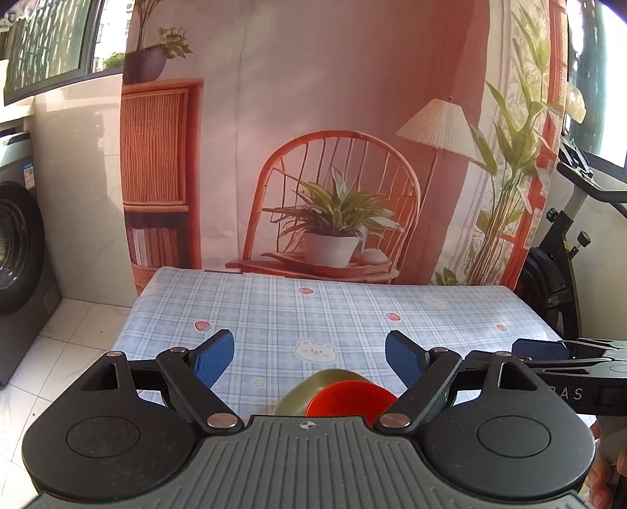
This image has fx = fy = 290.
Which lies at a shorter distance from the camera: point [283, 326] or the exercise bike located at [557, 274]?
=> Point [283, 326] is nearer.
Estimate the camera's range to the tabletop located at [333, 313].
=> Somewhere near 56.2 centimeters.
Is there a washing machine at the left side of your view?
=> Yes, a dark front-loading washing machine is partly visible on the left.
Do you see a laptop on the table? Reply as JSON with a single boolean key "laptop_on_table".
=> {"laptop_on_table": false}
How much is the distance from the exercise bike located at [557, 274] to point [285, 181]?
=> ~96.3 centimeters
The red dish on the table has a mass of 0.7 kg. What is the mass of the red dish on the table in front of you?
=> 0.7 kg
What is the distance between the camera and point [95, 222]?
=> The depth is 101.4 centimeters.
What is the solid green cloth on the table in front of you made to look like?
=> The cloth on the table isn't solid green; it has a blue and white checked pattern.
